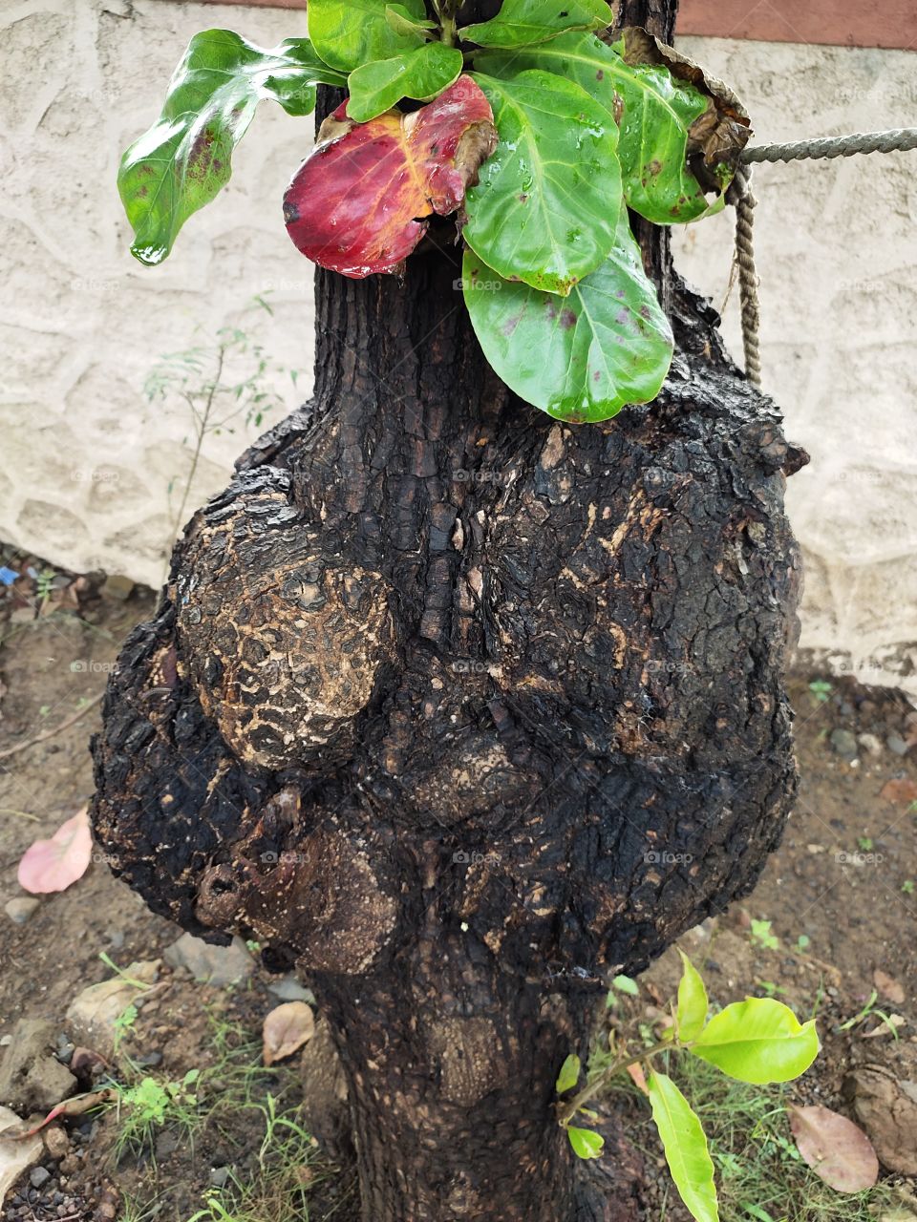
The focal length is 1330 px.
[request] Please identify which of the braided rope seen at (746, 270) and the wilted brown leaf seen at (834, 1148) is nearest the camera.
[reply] The braided rope
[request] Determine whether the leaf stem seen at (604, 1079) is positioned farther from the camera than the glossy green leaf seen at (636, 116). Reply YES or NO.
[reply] YES
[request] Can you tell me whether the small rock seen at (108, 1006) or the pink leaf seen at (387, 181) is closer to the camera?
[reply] The pink leaf
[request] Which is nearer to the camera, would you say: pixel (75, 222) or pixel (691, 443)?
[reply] Pixel (691, 443)
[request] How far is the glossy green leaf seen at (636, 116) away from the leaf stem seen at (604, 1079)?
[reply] 82.4 centimetres
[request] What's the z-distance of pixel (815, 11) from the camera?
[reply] 176.6 centimetres
